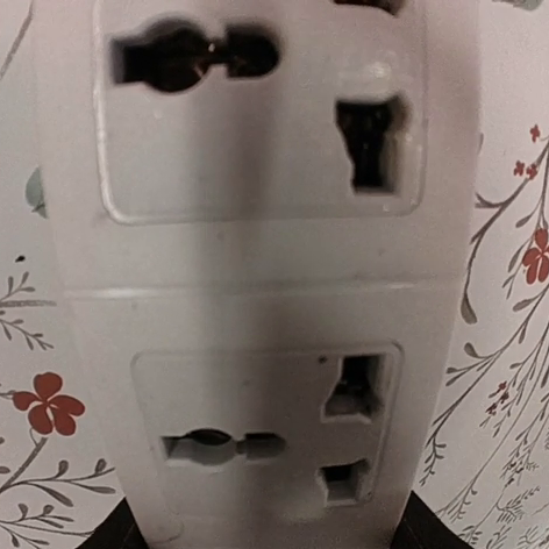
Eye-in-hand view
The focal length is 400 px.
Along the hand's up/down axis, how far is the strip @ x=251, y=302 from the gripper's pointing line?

63mm up

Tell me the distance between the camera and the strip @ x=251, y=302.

50mm

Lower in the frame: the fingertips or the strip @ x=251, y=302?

the fingertips

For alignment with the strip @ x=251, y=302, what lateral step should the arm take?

3mm left

